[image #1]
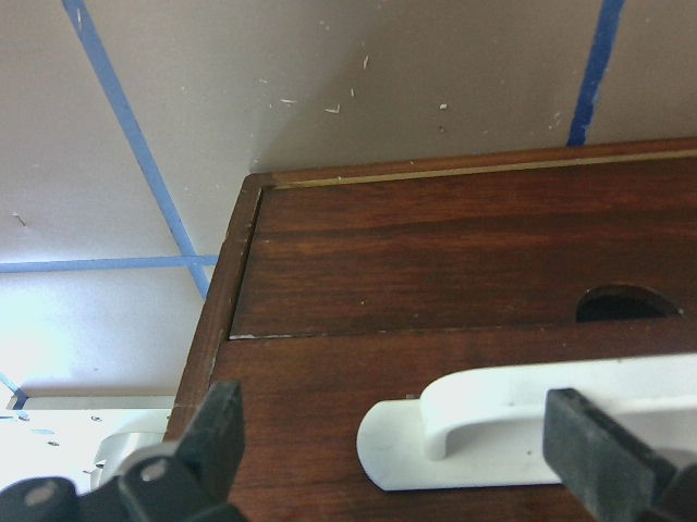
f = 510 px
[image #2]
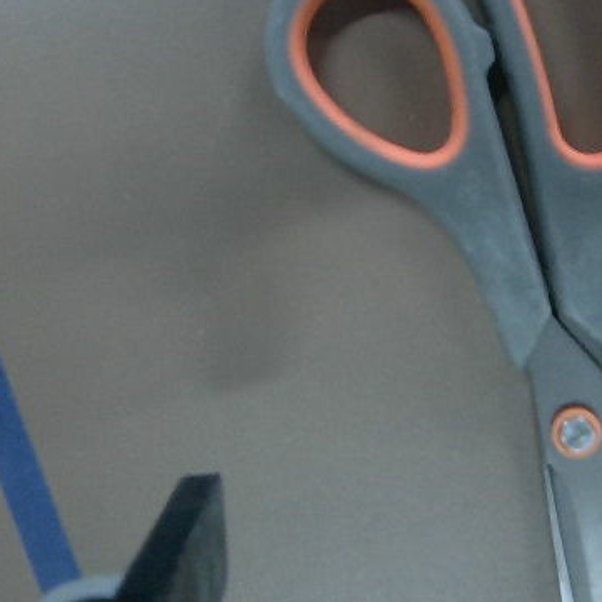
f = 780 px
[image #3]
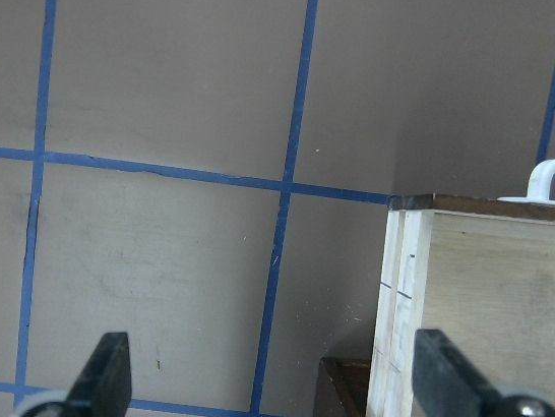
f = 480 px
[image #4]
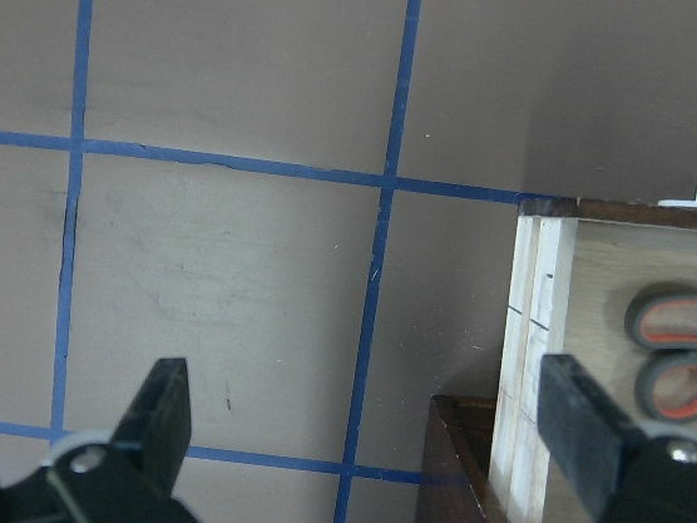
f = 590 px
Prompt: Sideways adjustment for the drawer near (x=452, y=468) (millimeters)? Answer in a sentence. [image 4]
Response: I'd say 70mm right.

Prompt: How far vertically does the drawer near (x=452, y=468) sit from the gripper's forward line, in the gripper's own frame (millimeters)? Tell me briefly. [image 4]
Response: Approximately 167mm down.

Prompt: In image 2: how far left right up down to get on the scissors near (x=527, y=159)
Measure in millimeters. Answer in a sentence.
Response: That's 15mm right and 68mm up.

